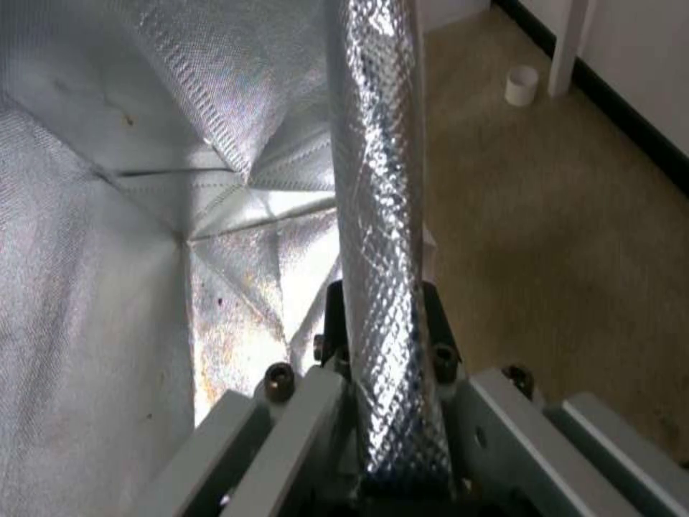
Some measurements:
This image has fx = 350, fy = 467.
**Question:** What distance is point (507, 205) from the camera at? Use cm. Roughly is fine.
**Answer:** 83

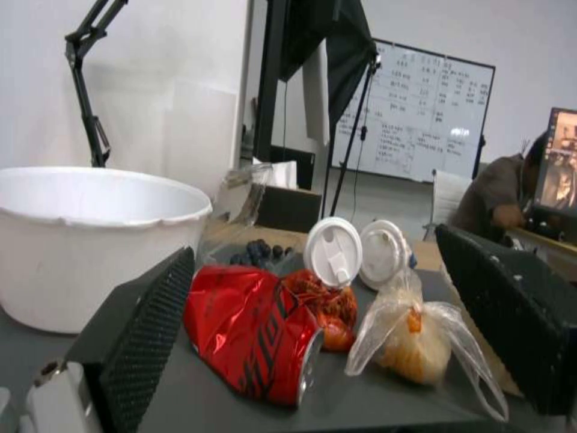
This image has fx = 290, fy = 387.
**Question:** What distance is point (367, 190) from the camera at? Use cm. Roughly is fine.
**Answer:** 297

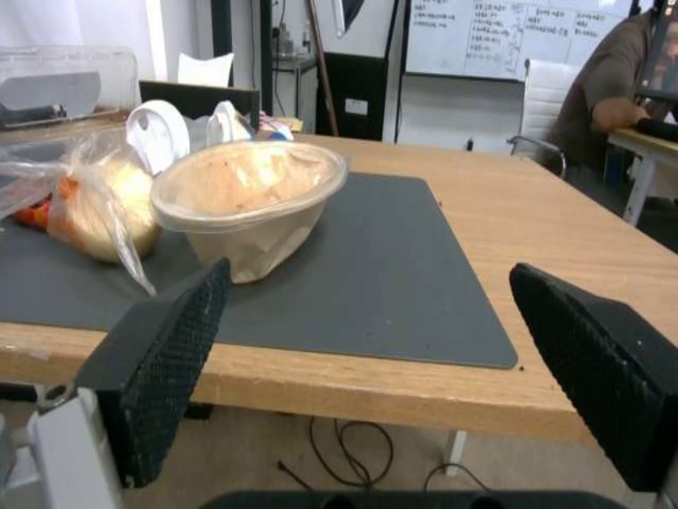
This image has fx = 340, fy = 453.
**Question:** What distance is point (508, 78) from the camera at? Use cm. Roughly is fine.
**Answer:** 235

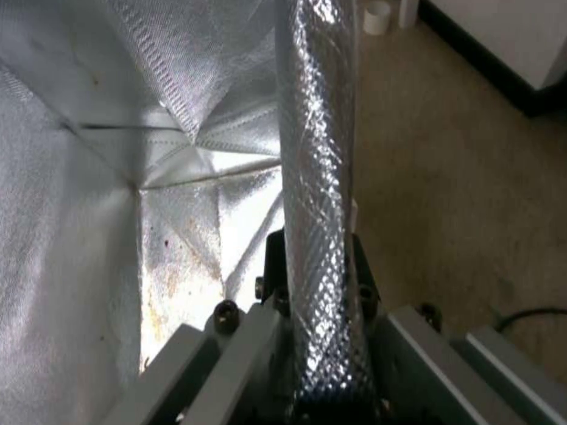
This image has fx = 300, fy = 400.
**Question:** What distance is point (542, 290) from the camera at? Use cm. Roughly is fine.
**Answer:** 53

